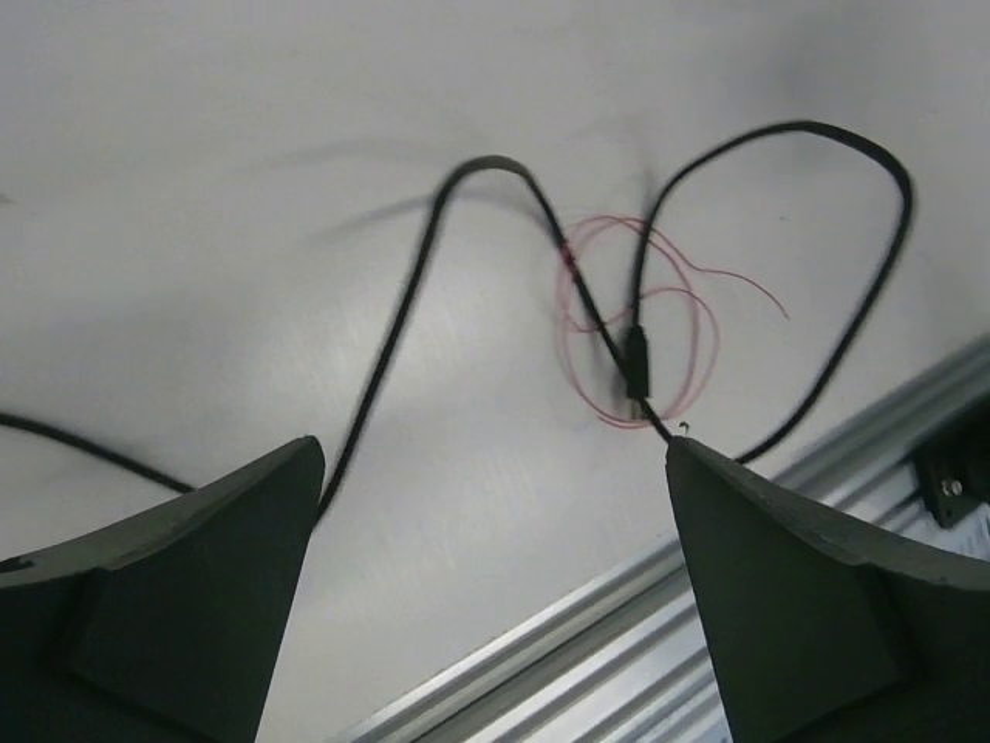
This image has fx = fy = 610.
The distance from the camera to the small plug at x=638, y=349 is 13.3 inches.
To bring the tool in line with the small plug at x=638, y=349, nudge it right.
